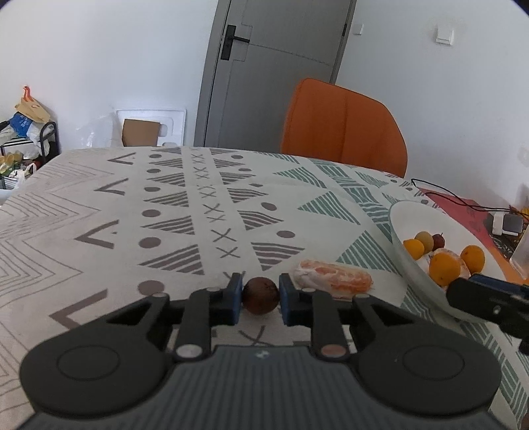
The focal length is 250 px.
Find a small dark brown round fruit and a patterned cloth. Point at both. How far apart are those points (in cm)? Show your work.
Small dark brown round fruit: at (260, 293), depth: about 12.8 cm
Patterned cloth: at (103, 229), depth: about 18.4 cm
Offset in the image plane: about 14.2 cm
Depth offset = 18.4 - 12.8 = 5.6 cm
Total distance = sqrt(offset in the image plane^2 + depth offset^2) = sqrt(14.2^2 + 5.6^2) = 15.3 cm
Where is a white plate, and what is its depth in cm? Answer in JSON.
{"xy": [410, 218], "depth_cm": 27.6}
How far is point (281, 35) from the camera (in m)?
1.199
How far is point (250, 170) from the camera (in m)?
0.334
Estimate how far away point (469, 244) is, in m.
0.259
